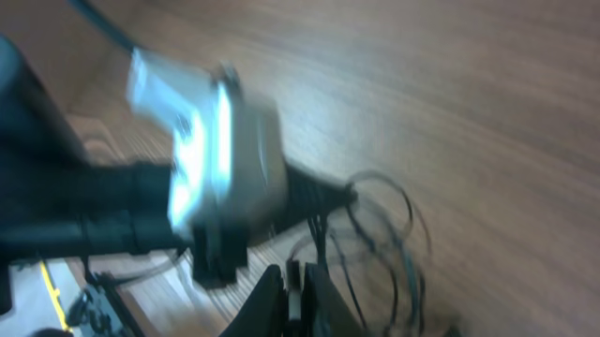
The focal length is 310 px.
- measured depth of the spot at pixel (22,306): 57.3 cm.
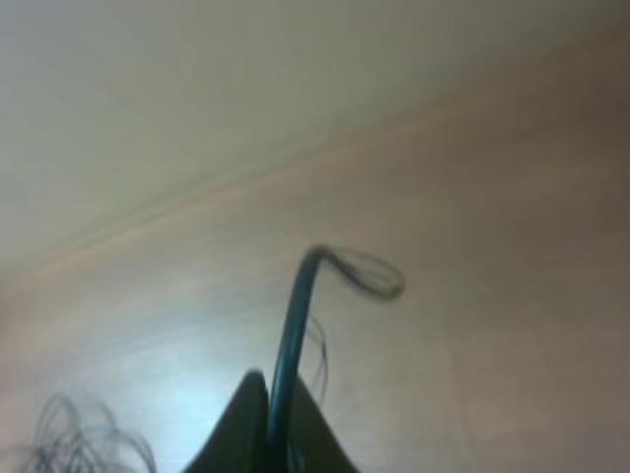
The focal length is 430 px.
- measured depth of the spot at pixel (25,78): 46.8 cm.
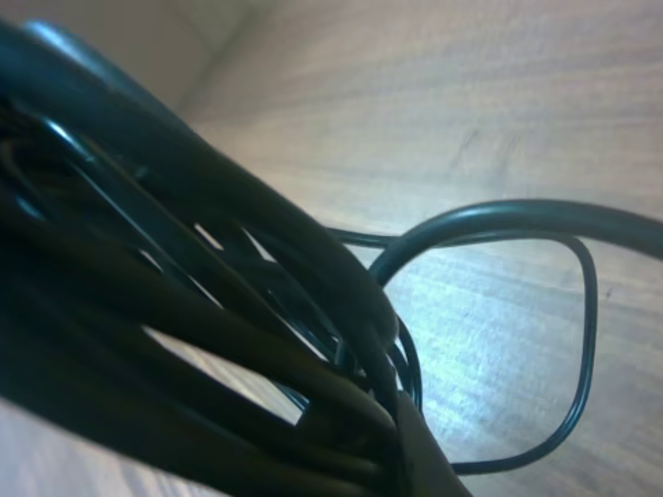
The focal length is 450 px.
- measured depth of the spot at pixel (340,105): 44.3 cm.
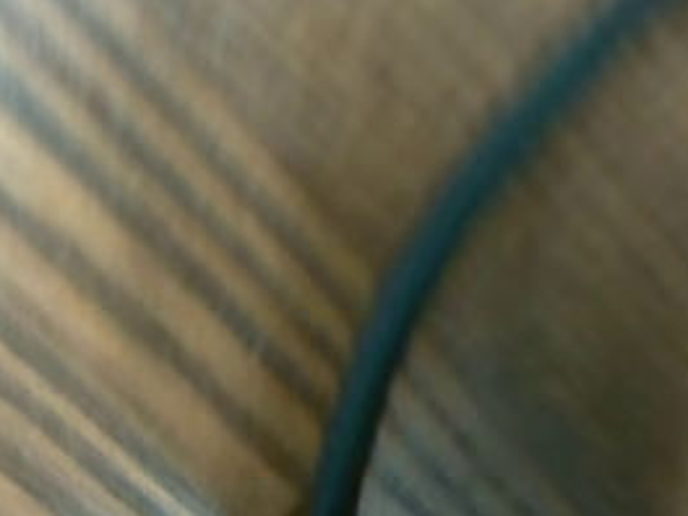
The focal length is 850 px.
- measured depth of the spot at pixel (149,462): 9.4 cm.
